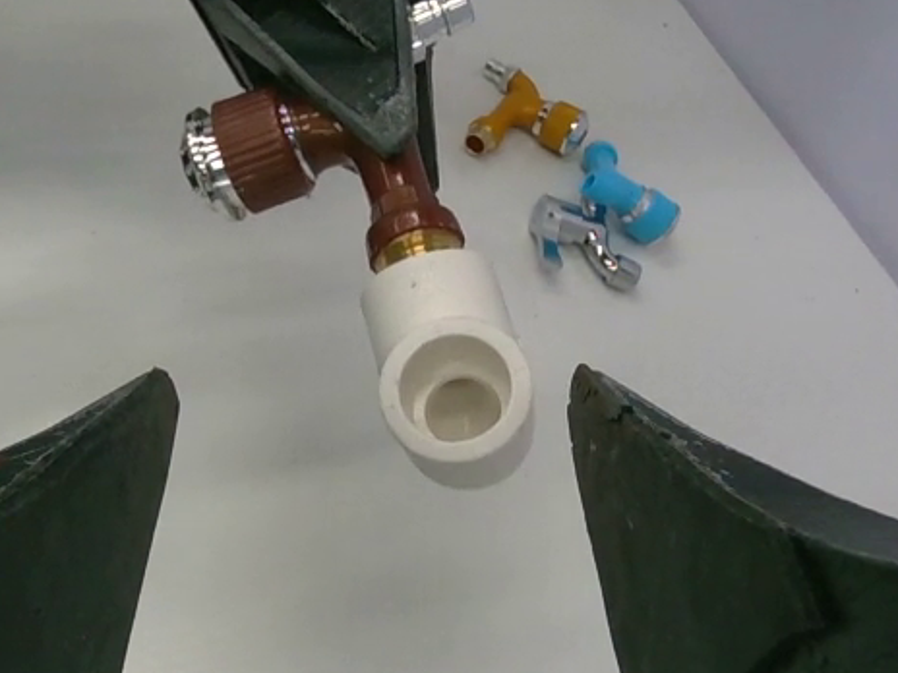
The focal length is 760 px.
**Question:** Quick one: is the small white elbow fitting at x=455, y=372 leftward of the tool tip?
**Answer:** No

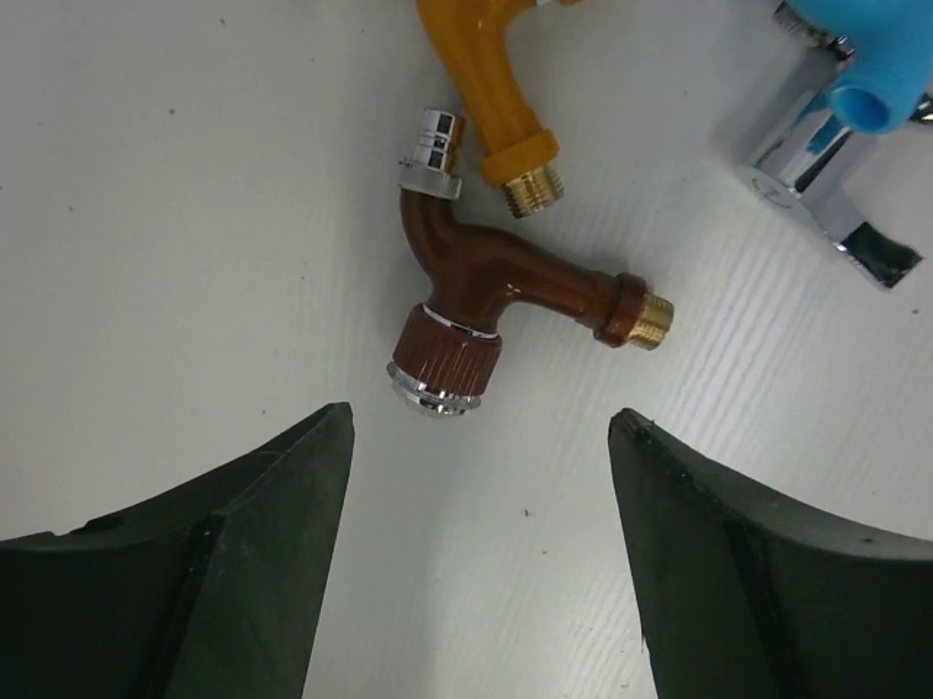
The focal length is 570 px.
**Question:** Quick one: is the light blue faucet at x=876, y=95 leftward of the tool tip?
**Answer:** No

